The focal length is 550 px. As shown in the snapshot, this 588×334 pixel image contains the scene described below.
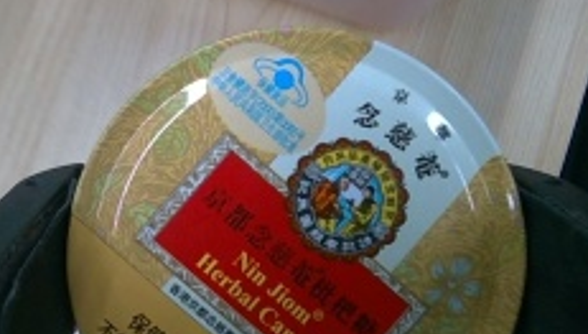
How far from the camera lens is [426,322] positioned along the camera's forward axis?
80 mm

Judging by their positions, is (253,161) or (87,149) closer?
(253,161)

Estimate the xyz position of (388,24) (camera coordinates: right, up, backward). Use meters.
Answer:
(0.032, 0.050, -0.197)

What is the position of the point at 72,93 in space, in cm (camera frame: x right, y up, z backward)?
(-8.3, 2.8, -19.7)

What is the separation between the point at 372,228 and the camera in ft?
0.257

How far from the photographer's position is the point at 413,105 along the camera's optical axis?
0.079 metres

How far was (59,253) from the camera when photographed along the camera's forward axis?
0.077 meters

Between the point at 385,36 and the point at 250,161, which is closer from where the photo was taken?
the point at 250,161

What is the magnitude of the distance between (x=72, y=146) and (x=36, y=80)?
0.029 meters

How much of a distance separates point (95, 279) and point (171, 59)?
0.138m

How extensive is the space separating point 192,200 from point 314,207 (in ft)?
0.056

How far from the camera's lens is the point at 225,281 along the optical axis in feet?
0.252

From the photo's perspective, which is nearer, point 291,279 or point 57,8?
point 291,279

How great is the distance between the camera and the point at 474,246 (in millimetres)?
80

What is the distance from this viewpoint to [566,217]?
0.263 ft

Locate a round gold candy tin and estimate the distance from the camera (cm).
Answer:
(296, 253), 7.7 cm

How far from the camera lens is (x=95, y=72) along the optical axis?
19.8 cm
